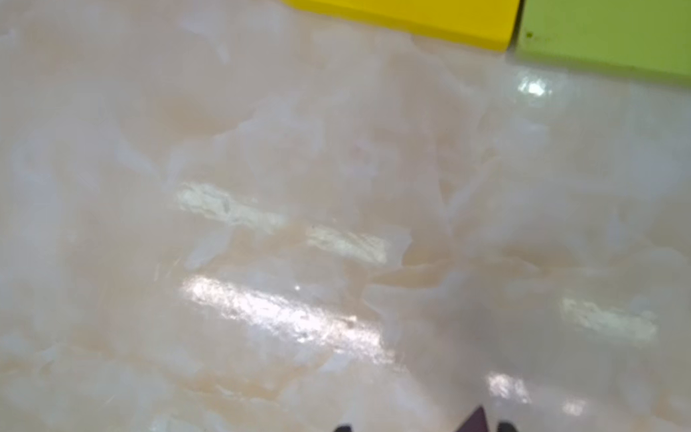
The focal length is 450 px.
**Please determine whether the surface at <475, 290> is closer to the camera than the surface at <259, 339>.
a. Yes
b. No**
a. Yes

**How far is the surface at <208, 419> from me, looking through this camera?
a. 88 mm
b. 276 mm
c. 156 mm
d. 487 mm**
c. 156 mm

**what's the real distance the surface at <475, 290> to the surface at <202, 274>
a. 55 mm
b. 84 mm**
b. 84 mm

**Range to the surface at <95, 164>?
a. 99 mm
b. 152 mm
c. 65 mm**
b. 152 mm

